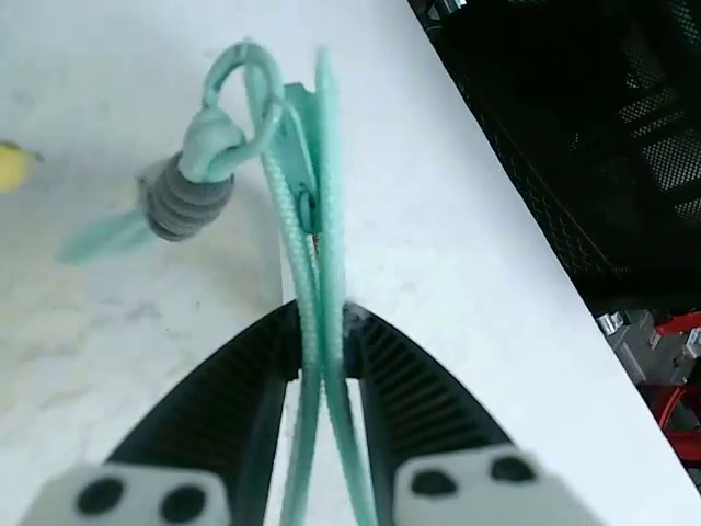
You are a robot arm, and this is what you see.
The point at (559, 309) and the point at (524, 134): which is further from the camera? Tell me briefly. Probably the point at (524, 134).
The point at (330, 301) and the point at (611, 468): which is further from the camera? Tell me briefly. Probably the point at (611, 468).
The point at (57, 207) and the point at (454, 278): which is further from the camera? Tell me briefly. Probably the point at (454, 278).
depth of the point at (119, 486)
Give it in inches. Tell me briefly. About 2.9 inches.
